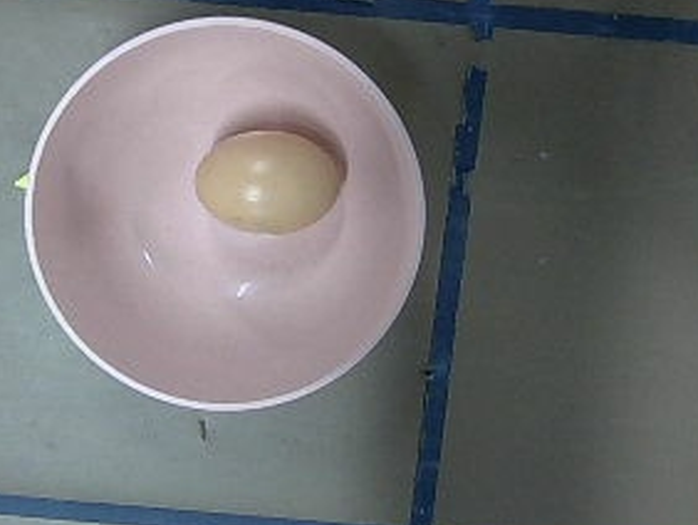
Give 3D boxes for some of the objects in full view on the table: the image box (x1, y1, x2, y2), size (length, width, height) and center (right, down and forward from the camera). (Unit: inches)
pink bowl: [25, 17, 426, 411]; [5.7, 5.6, 2.7]; [-1.9, -0.9, 17.8] in

